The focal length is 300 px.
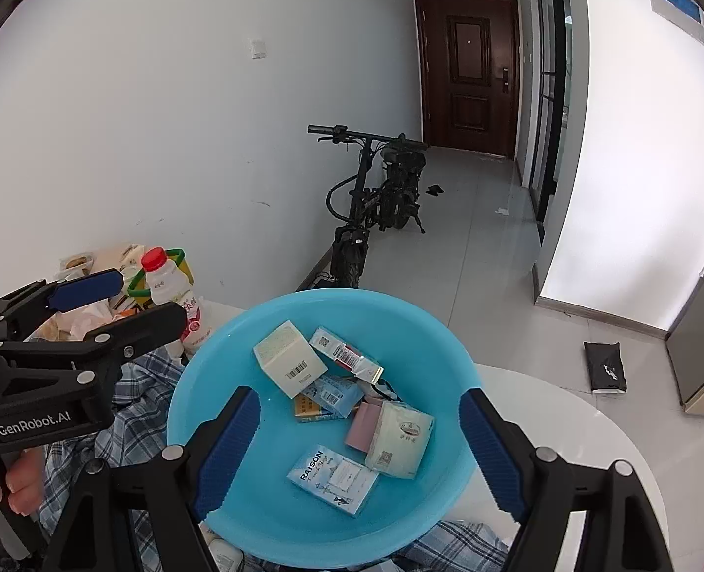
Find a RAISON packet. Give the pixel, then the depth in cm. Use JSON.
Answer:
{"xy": [332, 478], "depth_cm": 27.0}

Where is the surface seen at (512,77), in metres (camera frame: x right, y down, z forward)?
(1.831, -2.491, 2.550)

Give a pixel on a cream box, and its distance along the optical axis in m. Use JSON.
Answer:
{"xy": [290, 358], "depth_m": 0.322}

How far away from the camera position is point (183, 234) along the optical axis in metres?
0.876

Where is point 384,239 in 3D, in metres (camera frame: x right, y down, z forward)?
(0.218, -0.315, 2.008)

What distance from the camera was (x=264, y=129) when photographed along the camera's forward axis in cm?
111.1

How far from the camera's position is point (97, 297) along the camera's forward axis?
0.151 metres

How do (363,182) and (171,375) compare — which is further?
(363,182)

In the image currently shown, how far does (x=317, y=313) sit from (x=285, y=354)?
0.248ft

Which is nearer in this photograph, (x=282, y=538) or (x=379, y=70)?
(x=282, y=538)

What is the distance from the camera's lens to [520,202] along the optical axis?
2331 mm

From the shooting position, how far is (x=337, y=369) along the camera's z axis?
0.357m

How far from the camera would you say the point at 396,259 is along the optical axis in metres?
1.832

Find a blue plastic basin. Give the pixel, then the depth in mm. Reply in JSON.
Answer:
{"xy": [240, 354], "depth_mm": 342}

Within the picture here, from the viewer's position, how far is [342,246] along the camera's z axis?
4.370ft

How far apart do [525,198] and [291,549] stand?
295.3 centimetres

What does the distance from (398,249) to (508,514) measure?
174.9 cm

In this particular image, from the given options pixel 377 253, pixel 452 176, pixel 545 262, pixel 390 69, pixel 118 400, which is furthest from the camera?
pixel 452 176

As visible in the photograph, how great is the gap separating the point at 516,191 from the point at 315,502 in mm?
3003

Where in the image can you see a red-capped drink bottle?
(174, 295)

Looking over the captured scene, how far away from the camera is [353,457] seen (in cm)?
30.7
